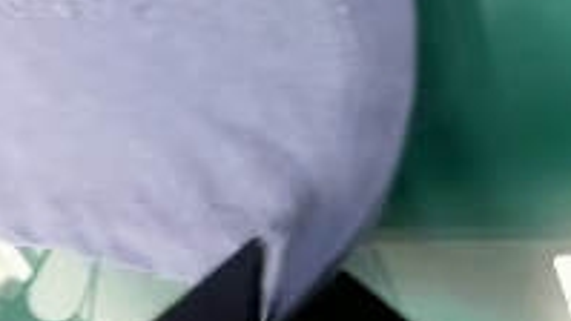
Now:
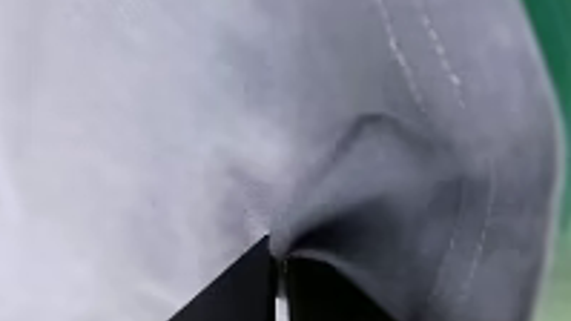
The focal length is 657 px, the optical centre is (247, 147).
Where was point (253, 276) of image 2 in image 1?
on the gripper
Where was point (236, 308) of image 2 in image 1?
on the gripper
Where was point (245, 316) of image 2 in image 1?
on the gripper
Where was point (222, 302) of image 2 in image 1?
on the gripper
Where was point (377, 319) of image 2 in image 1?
on the gripper
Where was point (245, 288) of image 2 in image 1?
on the gripper
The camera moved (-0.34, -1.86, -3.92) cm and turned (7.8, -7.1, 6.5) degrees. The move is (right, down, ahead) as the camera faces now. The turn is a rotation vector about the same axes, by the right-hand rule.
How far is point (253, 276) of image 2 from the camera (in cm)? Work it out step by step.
Match in image 1: it moves with the camera, so can't triangulate
Depth ≈ 14.0 cm
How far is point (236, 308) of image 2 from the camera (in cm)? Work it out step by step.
Match in image 1: it moves with the camera, so can't triangulate
Depth ≈ 12.5 cm
